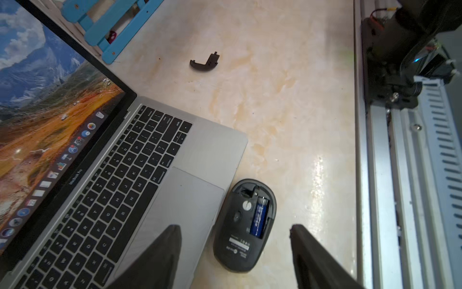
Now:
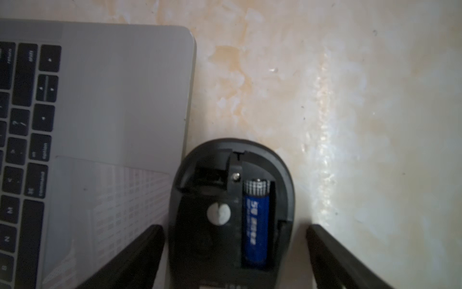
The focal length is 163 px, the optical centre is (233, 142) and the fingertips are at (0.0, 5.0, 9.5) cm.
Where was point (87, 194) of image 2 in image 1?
[181, 188]
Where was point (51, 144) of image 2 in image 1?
[172, 161]
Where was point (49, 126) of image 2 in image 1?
[174, 153]
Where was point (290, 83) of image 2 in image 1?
[283, 167]
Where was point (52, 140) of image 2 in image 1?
[174, 159]
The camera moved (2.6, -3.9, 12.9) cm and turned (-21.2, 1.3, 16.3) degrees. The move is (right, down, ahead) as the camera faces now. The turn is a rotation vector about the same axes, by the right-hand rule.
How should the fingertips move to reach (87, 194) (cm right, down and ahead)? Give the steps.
Match in image 1: (181, 188)
Lens distortion: small
With the camera's turn undone = (181, 188) rotated by (21.2, -1.3, -16.3) degrees = (186, 140)
Disparity in x = 186 - 87 = 99 px
Pixels from centre = 186 - 233 = -47 px
Depth = (focal length * move right - pixels from centre * move ahead) / disparity = (163 * 2.6 - (-47) * 12.9) / 99 = (423.8 - (-606.3)) / 99 = 1030.1 / 99 = 10.4 cm
Right of the camera: about -9.4 cm
Down from the camera: about 3.1 cm
Offset = (right, down, depth) - fingertips = (-9.4, 3.1, 10.4) - (0.0, 5.0, 9.5) = (-9.4, -1.9, 0.9) cm
If I closed now, would that point be between the fingertips? no
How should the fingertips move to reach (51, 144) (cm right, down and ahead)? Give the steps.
Match in image 1: (172, 161)
Lens distortion: small
With the camera's turn undone = (172, 161) rotated by (21.2, -1.3, -16.3) degrees = (167, 118)
Disparity in x = 167 - 51 = 116 px
Pixels from centre = 167 - 233 = -66 px
Depth = (focal length * move right - pixels from centre * move ahead) / disparity = (163 * 2.6 - (-66) * 12.9) / 116 = (423.8 - (-851.4)) / 116 = 1275.2 / 116 = 11.0 cm
Right of the camera = (x - centre x) * depth / focal length = (51 - 233) * 11.0 / 163 = -12.3 cm
Down from the camera = (y - centre y) * depth / focal length = (144 - 142) * 11.0 / 163 = 0.1 cm
Offset = (right, down, depth) - fingertips = (-12.3, 0.1, 11.0) - (0.0, 5.0, 9.5) = (-12.3, -4.9, 1.5) cm
If I closed now, would that point be between the fingertips? no
